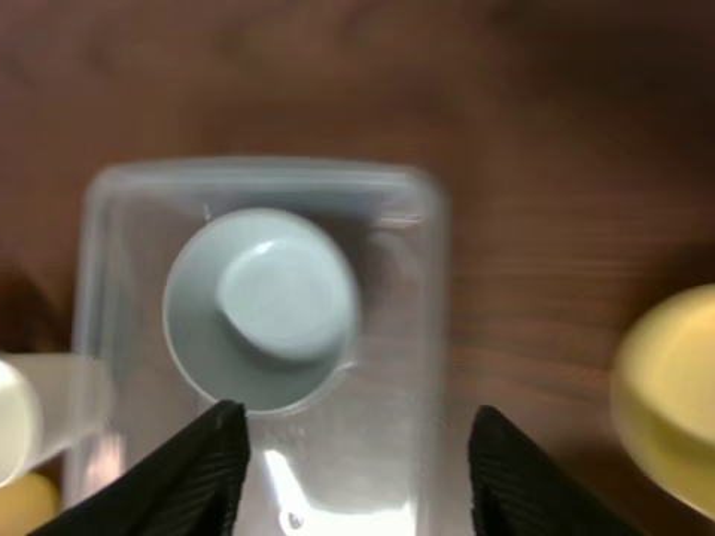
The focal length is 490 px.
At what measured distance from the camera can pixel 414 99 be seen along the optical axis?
0.32m

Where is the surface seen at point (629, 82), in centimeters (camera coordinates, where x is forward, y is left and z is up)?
(29.6, -16.8, 11.4)

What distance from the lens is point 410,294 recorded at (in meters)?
0.32

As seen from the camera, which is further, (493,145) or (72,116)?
(72,116)

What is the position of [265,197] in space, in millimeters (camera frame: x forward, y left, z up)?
(344, 65, 50)

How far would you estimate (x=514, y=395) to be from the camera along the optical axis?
0.30m

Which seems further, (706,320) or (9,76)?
(9,76)

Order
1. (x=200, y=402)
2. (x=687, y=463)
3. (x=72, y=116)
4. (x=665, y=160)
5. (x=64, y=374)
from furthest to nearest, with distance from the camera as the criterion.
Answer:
(x=72, y=116) → (x=200, y=402) → (x=64, y=374) → (x=665, y=160) → (x=687, y=463)

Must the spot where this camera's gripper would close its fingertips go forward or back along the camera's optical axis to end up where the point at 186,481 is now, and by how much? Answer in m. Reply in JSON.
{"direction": "back", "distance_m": 0.017}

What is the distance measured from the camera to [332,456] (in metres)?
0.33

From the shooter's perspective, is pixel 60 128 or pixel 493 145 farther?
pixel 60 128

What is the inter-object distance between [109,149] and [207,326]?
0.595ft

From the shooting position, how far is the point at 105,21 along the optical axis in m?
0.38

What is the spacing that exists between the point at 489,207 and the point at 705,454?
189 mm

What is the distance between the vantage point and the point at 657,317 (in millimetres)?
289

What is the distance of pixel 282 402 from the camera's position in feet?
0.91

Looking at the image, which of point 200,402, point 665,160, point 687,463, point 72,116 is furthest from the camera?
point 72,116

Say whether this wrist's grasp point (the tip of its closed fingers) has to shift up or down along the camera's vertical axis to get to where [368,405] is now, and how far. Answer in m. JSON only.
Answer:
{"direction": "down", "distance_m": 0.058}

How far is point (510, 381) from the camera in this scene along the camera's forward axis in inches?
12.03

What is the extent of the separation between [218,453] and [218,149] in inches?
11.85

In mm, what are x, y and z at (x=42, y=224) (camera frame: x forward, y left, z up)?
(386, 255, 36)

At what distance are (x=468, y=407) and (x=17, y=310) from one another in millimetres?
361

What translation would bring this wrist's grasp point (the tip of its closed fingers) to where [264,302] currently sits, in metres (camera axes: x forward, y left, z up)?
(0.204, 0.057, 0.013)

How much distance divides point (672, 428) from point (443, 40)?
280 mm

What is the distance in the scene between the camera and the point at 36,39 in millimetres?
394

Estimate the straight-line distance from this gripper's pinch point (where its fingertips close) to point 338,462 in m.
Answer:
0.25

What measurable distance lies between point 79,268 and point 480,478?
0.38 meters
